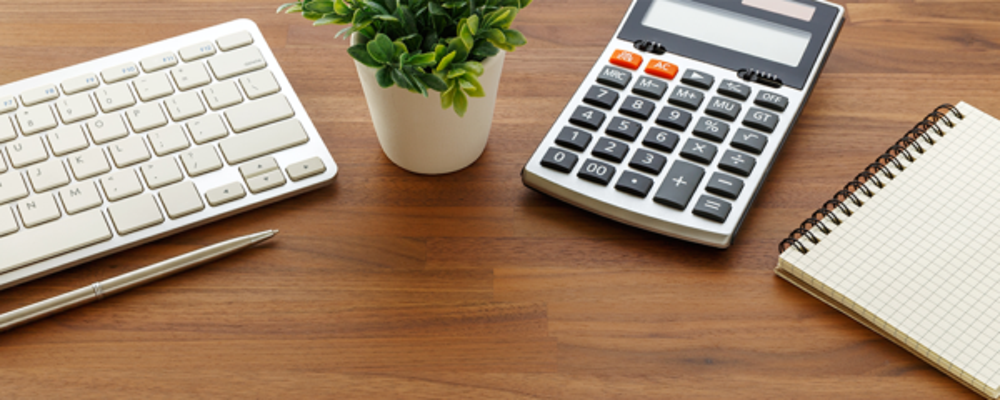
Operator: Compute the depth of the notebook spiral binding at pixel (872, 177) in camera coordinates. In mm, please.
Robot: 496 mm.
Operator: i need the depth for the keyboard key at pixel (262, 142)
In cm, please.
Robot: 50.1 cm.
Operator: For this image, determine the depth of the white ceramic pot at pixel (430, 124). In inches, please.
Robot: 18.7 in.
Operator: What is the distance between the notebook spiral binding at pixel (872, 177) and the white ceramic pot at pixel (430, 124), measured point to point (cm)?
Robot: 20.2 cm.
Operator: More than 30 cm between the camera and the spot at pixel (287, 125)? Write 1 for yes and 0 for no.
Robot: 1
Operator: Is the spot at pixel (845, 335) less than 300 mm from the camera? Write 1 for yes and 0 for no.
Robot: 0
